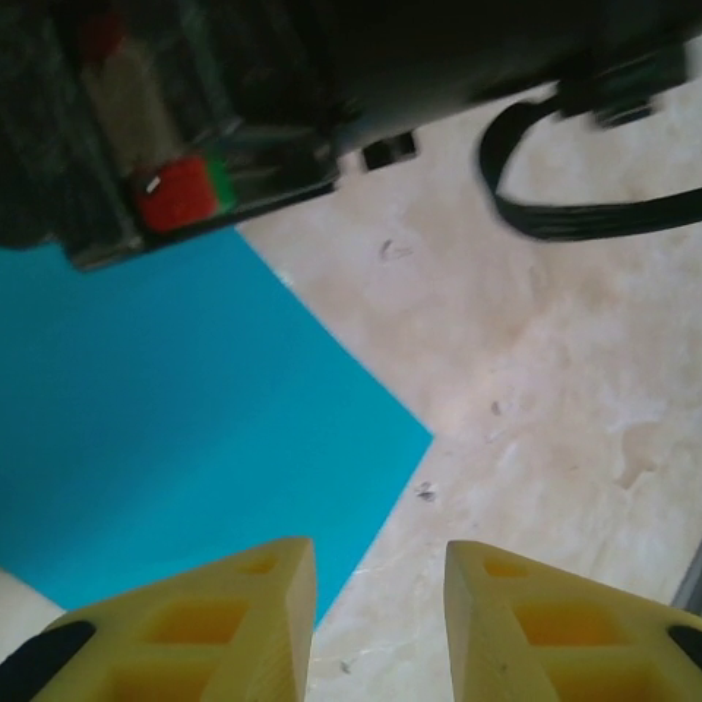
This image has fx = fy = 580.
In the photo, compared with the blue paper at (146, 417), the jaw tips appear lower.
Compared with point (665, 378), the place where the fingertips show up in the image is lower.
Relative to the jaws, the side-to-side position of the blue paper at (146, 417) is 5.7 cm left.
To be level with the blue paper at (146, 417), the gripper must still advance 4.9 cm.
